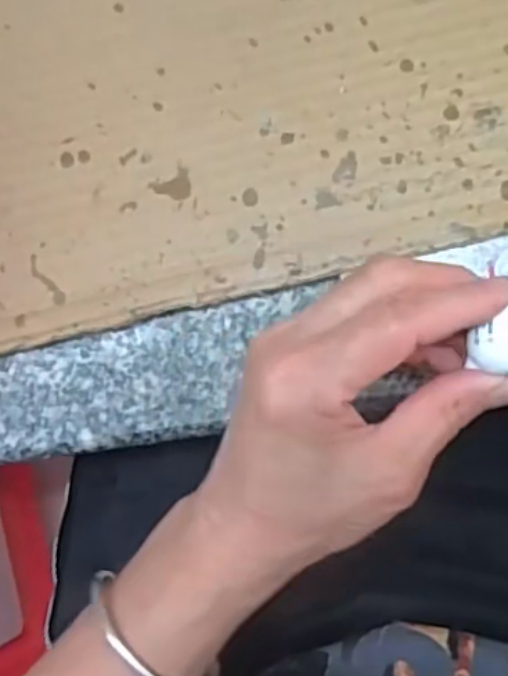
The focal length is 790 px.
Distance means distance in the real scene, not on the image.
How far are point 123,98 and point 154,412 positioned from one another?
0.437ft

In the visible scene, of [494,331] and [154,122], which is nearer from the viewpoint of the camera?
[494,331]

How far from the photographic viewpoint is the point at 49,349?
0.340 metres

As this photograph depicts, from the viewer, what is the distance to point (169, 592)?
10.79 inches

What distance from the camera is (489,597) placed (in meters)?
0.382

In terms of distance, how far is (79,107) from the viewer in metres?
0.335

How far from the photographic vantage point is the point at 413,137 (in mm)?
322

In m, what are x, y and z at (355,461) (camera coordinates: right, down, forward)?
(0.032, 0.039, 0.249)

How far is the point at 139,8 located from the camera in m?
0.337

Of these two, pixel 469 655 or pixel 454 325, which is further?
pixel 469 655

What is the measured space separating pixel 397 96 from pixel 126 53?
116 mm

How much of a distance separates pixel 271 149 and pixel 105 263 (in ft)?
0.273

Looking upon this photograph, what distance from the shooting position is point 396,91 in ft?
1.061

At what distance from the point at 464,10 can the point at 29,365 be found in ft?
0.779

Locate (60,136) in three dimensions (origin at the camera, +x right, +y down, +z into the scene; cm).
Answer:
(-8.1, -8.5, 33.4)

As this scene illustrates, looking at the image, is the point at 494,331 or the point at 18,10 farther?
the point at 18,10

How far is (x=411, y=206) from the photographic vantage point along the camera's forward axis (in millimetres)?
320

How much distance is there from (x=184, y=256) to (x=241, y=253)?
24mm

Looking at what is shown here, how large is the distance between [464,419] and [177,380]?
128 mm

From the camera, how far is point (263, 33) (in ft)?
1.088

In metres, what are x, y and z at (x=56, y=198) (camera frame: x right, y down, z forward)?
(-0.082, -0.059, 0.333)
